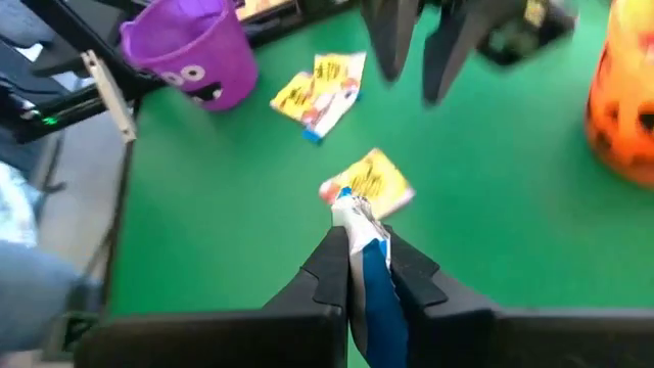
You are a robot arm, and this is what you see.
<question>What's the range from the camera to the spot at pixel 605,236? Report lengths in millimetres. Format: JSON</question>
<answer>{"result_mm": 292}</answer>
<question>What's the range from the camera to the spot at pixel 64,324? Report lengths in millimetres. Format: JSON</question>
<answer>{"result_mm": 354}</answer>
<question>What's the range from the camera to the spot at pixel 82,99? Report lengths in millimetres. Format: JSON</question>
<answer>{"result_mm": 626}</answer>
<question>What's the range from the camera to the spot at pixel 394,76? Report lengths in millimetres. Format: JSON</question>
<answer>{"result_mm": 164}</answer>
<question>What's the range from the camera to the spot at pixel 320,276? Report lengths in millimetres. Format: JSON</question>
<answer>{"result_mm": 69}</answer>
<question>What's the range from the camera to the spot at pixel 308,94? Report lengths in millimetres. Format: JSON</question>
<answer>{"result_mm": 475}</answer>
